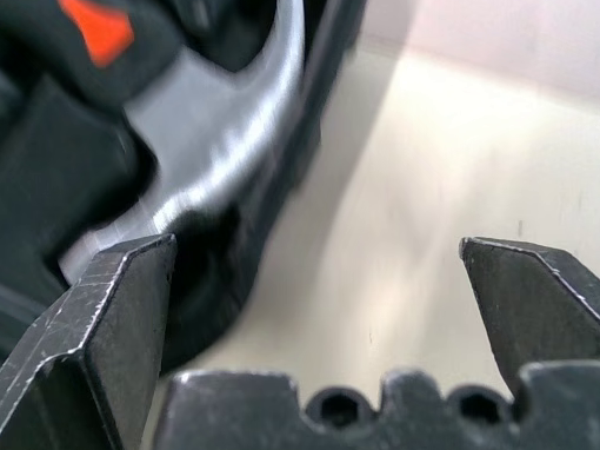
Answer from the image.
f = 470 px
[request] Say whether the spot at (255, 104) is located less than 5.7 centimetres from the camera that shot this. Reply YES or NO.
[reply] NO
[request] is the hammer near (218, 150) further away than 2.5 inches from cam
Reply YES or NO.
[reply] YES
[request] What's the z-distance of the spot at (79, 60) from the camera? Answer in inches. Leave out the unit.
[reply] 5
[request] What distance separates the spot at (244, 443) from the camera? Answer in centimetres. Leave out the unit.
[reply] 5
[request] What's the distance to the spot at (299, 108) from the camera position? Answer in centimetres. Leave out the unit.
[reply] 12
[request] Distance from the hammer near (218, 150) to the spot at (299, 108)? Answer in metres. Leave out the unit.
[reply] 0.02
